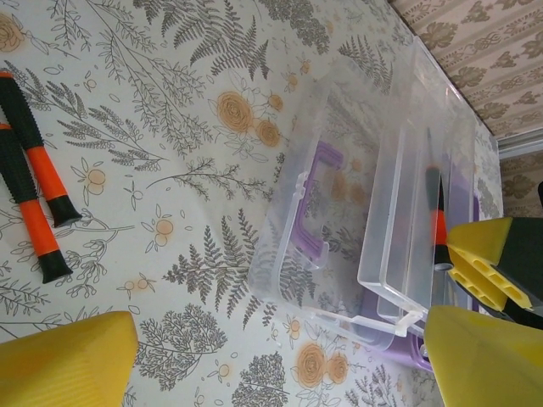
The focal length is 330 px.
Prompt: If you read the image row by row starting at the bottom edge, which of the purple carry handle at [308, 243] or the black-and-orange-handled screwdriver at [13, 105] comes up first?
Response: the purple carry handle

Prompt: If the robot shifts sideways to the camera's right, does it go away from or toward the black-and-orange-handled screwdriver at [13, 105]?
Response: away from

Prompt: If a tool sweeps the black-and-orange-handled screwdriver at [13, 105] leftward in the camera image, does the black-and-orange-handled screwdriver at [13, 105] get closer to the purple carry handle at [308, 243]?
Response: no

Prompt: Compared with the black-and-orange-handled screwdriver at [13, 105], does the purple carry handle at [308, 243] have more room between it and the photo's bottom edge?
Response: no

